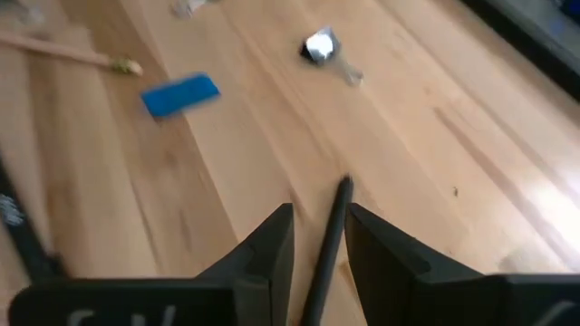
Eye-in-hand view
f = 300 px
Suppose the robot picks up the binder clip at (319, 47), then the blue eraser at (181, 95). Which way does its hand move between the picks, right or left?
left
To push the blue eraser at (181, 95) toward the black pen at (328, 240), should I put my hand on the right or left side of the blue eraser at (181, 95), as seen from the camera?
left
